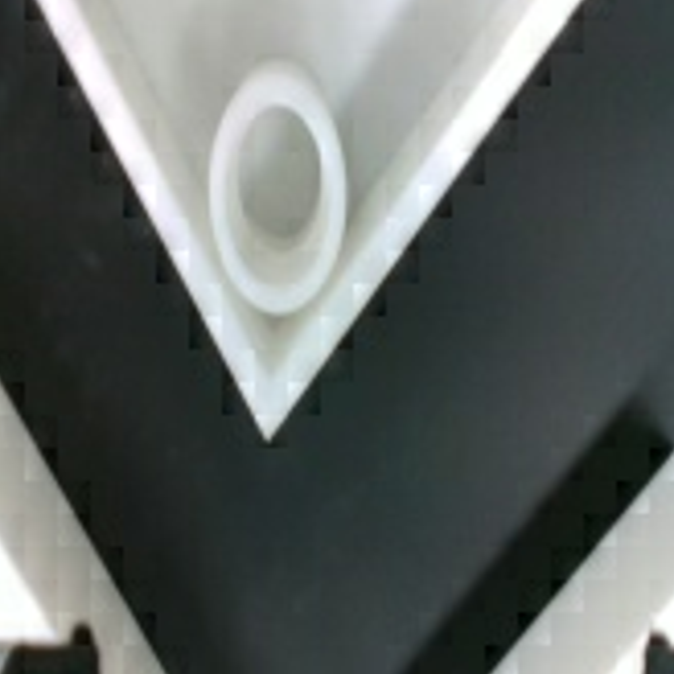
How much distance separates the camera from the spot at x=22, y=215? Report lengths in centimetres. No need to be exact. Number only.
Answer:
18
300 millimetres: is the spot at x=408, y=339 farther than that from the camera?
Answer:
no
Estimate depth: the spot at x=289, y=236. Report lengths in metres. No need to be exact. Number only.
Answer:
0.18
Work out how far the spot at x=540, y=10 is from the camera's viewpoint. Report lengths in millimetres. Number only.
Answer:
157
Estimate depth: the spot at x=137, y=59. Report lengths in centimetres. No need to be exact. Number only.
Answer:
17
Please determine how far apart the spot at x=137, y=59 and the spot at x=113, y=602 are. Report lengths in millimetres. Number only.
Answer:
90
